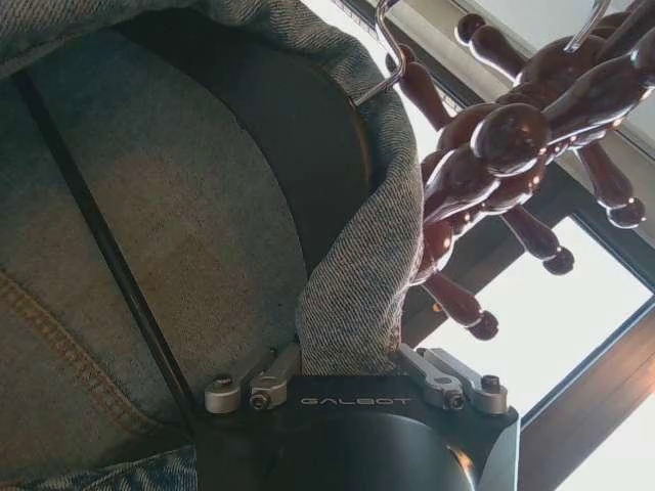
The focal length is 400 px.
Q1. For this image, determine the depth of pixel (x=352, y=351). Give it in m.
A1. 0.118 m

